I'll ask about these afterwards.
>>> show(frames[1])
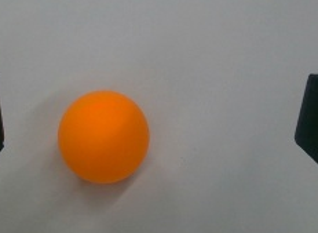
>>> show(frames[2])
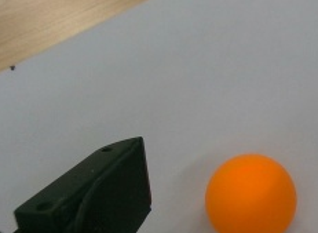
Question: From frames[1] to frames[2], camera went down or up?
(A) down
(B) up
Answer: (B) up

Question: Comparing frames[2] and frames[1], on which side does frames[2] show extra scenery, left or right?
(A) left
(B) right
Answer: (A) left

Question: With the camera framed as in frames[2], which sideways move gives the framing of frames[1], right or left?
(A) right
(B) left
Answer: (A) right

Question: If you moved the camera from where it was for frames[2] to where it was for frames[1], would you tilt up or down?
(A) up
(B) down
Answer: (B) down

